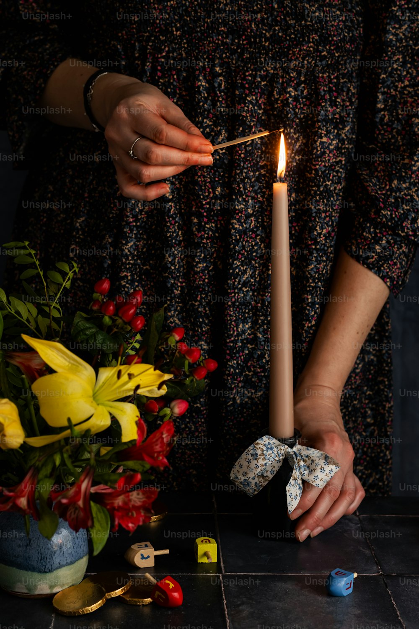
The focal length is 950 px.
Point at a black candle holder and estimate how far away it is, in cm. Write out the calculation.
Pixel: (275, 502)
Edges: (268, 539), (296, 428)
Span in the image = √((296 - 268)² + (539 - 428)²) = 114 px
Real span ≈ 9.6 cm
Depth = focal length × real span / span in the image = 950 × 9.6 / 114 = 80.0 cm
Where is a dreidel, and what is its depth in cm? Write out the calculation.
Pixel: (143, 555)
Edges: (124, 556), (168, 552)
Span in the image = √((168 - 124)² + (556 - 552)²) = 44 px
Real span ≈ 3.5 cm
Depth = focal length × real span / span in the image = 950 × 3.5 / 44 = 75.6 cm
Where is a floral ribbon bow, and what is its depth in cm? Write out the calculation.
Pixel: (272, 462)
Edges: (233, 467), (340, 468)
Span in the image = √((340 - 233)² + (468 - 467)²) = 107 px
Real span ≈ 8.9 cm
Depth = focal length × real span / span in the image = 950 × 8.9 / 107 = 79.0 cm
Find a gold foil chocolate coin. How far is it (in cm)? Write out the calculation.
Pixel: (80, 599)
Edges: (53, 605), (106, 592)
Span in the image = √((106 - 53)² + (605 - 592)²) = 55 px
Real span ≈ 3.9 cm
Depth = focal length × real span / span in the image = 950 × 3.9 / 55 = 67.4 cm
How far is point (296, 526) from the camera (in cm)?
79.7
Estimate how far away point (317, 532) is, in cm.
80.3
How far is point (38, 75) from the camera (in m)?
0.95
